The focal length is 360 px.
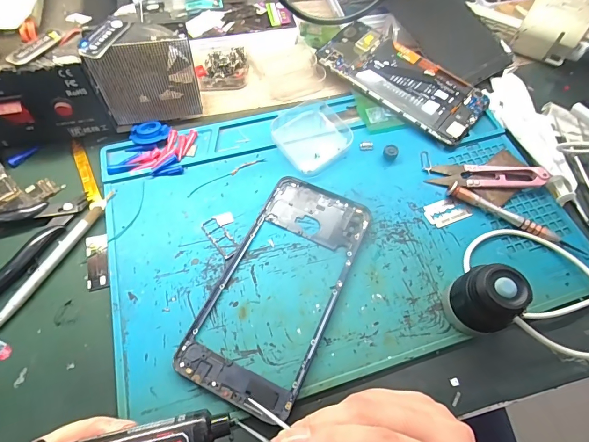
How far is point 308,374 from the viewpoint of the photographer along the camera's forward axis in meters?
0.245

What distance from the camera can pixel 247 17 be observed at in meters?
0.420

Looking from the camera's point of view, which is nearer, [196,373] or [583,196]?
[196,373]

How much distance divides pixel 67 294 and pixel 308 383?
0.189 metres

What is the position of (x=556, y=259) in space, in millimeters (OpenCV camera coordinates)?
(212, 31, 289)

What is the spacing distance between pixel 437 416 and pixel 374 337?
0.242 ft

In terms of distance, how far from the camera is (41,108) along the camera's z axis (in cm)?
28.7

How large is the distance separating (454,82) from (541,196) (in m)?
0.139

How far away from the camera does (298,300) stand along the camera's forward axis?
0.269 metres

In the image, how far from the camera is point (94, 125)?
1.025 feet

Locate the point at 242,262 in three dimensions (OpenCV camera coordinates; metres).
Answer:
(-0.041, 0.033, 0.281)

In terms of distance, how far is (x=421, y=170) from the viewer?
0.326m

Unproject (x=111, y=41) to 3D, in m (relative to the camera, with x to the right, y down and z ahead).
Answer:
(-0.138, -0.135, 0.263)

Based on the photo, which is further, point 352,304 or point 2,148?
point 2,148

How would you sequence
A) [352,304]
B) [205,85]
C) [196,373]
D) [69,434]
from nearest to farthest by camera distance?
[69,434] → [196,373] → [352,304] → [205,85]

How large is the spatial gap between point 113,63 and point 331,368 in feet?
0.933

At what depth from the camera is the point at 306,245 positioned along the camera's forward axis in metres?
0.290

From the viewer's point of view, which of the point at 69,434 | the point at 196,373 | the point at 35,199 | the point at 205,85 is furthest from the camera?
the point at 205,85

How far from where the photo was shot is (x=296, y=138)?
336 mm

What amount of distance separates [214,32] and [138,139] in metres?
0.176

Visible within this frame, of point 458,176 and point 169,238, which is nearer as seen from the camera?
point 169,238

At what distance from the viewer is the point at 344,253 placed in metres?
0.285

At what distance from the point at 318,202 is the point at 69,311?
0.208 meters
